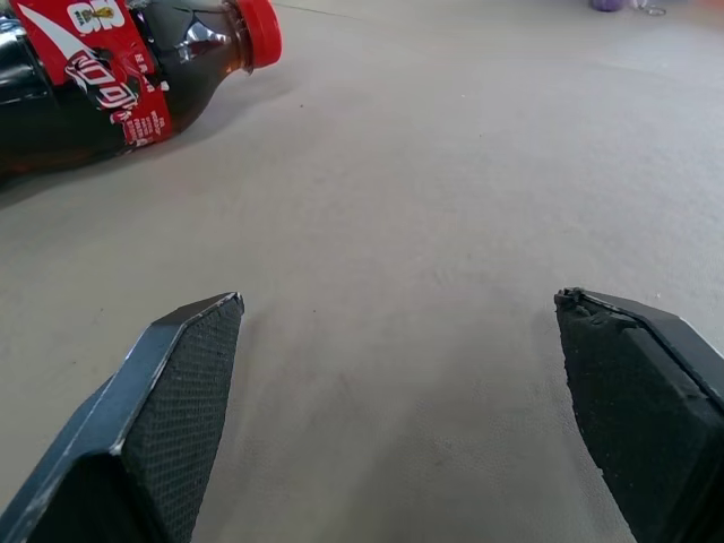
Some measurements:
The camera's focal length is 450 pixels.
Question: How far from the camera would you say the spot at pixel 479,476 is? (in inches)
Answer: 3.6 inches, roughly.

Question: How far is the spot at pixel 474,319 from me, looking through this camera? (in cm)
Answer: Depth: 12.1 centimetres.

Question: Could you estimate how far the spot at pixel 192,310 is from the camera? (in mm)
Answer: About 84 millimetres.

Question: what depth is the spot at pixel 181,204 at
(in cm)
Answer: 15.8 centimetres.

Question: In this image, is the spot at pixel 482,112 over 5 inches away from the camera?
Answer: Yep.

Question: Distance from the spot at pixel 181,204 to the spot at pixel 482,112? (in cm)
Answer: It's about 13.2 centimetres.

